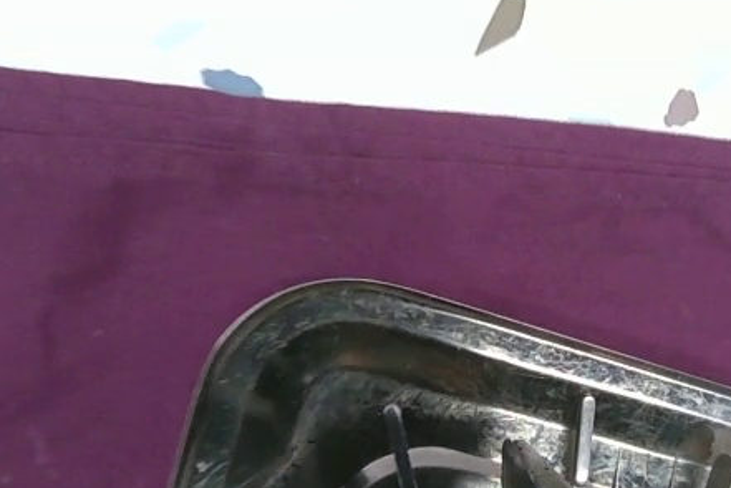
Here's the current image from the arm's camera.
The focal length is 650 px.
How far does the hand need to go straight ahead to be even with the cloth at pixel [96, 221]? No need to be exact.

approx. 3 cm

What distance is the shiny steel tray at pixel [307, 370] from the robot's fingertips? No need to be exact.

approx. 3 cm

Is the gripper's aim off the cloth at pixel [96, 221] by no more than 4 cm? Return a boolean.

false

